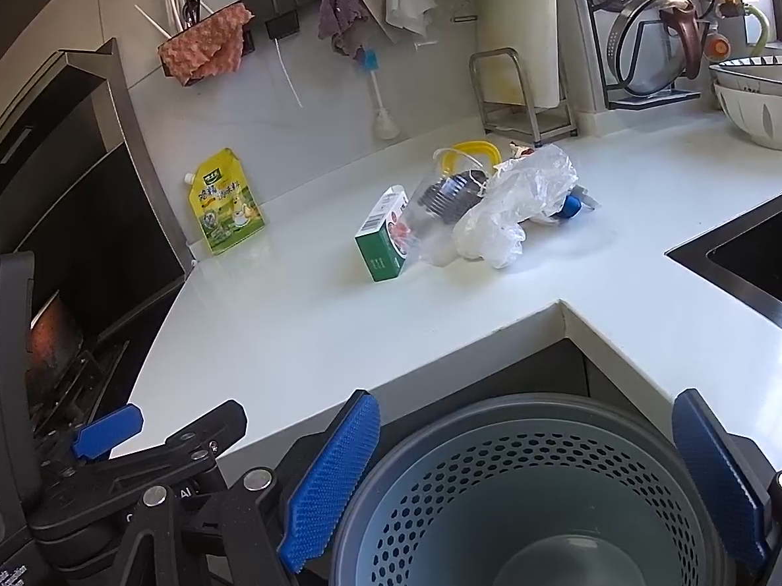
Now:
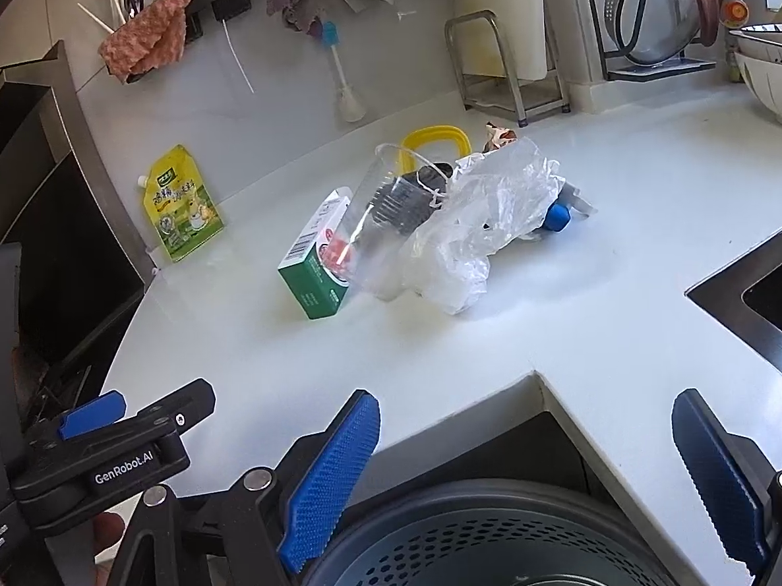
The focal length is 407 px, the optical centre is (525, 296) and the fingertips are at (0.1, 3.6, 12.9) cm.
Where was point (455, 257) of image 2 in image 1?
[504, 222]
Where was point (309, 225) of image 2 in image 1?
[375, 209]
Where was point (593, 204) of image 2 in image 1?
[598, 201]
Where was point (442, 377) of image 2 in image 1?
[492, 306]
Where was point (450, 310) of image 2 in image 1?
[496, 264]
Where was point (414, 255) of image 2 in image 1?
[468, 228]
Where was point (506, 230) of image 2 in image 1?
[543, 200]
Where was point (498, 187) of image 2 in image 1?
[536, 175]
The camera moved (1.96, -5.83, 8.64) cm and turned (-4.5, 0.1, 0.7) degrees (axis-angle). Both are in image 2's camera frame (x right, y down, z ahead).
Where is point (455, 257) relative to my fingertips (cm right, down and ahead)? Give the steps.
Match in image 1: (504, 222)
Lens distortion: small
Without the rotation = (504, 222) rotated by (4.5, -0.1, -0.7) degrees = (502, 189)
Shift in y = 189 - 257 = -68 px
Pixels from centre = 189 - 296 = -107 px
Depth = (focal length * move down - pixels from centre * move ahead) / shift = (407 * (-5.83) - (-107) * 8.64) / (-68) = (-2372.81 - (-924.48)) / (-68) = -1448.33 / (-68) = 21.3 cm
Right of the camera = (x - centre x) * depth / focal length = (455 - 525) * 21.3 / 407 = -3.7 cm
Down from the camera = (y - centre y) * depth / focal length = (257 - 296) * 21.3 / 407 = -2.0 cm
Offset = (right, down, depth) - fingertips = (-3.7, -2.0, 21.3) - (0.1, 3.6, 12.9) = (-3.8, -5.6, 8.4) cm
Between the fingers? no
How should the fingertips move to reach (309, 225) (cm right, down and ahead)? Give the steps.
Match in image 1: (375, 209)
Lens distortion: too large to triangulate
Depth by eye ≈ 28.9 cm
Right of the camera ≈ -17.3 cm
Down from the camera ≈ -5.7 cm
Offset = (right, down, depth) - fingertips = (-17.3, -5.7, 28.9) - (0.1, 3.6, 12.9) = (-17.4, -9.3, 16.0) cm
Between the fingers? no
